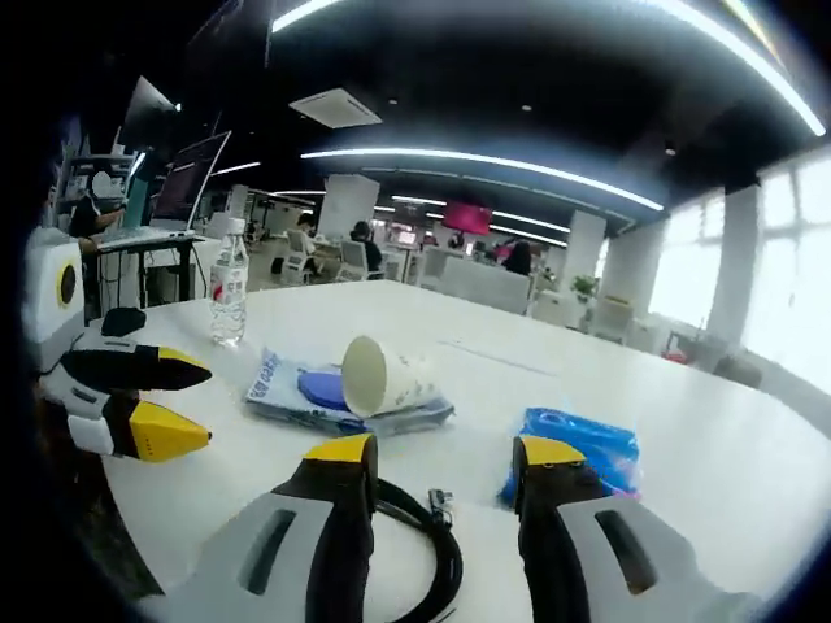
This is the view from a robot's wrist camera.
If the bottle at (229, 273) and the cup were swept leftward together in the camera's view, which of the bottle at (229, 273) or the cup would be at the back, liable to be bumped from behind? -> The cup
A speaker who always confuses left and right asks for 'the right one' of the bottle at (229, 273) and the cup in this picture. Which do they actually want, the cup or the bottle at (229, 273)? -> The bottle
